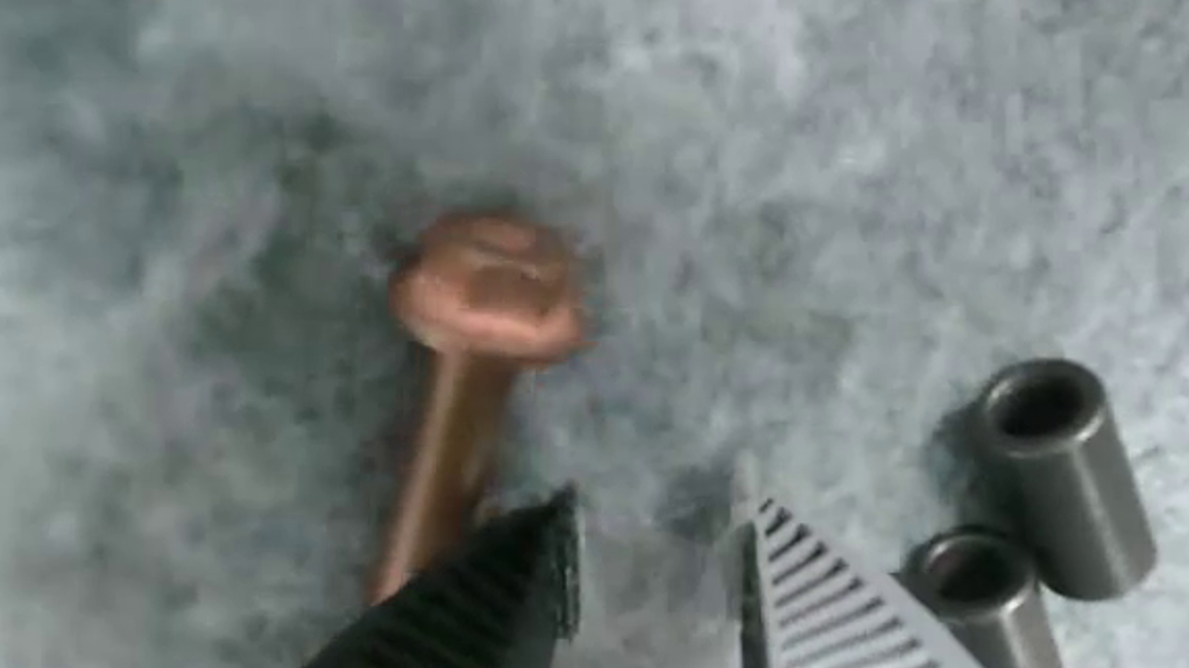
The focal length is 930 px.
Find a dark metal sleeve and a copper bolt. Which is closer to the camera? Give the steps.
Dark metal sleeve: pixel (1045, 424), depth ≈ 12.7 cm
Copper bolt: pixel (484, 294), depth ≈ 10.2 cm
Comparison: 10.2 < 12.7
Closer to the camera: copper bolt
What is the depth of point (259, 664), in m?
0.13
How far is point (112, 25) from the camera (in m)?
0.09
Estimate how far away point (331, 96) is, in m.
0.10
